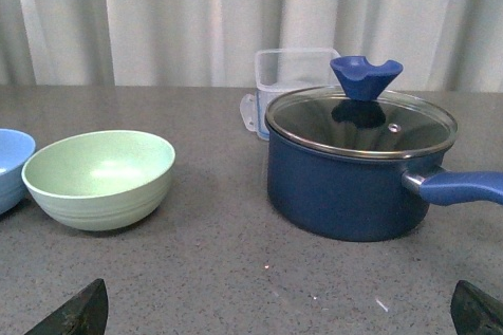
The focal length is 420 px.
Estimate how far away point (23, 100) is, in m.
0.70
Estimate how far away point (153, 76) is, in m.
0.76
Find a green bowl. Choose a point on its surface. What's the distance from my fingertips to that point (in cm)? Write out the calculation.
Where the fingertips would meet: pixel (269, 291), depth ≈ 10.0 cm
Green bowl: pixel (98, 180), depth ≈ 42.6 cm
Forward = object depth - fingertip depth = 42.6 - 10.0 = 32.6 cm
Right of the fingertips ≈ -14.7 cm
Down from the fingertips ≈ -3.9 cm
Total distance = √(forward² + right² + down²) = √(32.6² + (-14.7)² + (-3.9)²) = 36.0 cm
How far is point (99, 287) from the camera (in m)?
0.10
